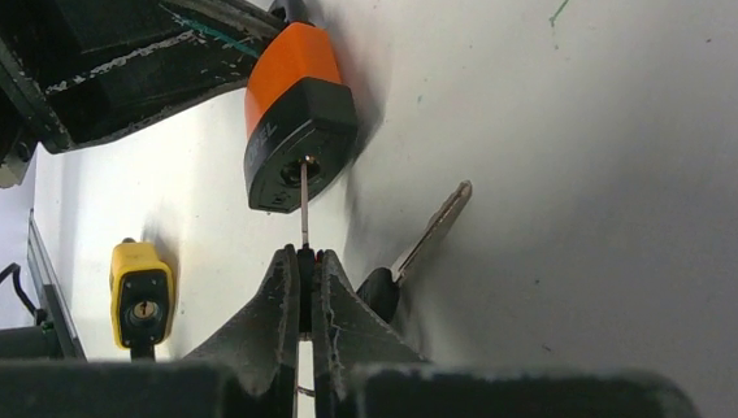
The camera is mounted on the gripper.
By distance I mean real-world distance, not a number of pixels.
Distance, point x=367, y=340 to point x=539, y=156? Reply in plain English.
Looks like 0.057 m.
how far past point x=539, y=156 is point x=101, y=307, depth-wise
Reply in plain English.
Estimated 0.298 m.
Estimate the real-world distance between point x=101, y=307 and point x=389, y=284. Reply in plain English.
My estimate is 0.348 m.
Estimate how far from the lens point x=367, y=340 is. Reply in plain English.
Around 0.087 m.
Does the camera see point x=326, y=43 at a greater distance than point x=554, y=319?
Yes.
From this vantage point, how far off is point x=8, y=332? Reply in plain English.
The camera is 0.507 m from point x=8, y=332.
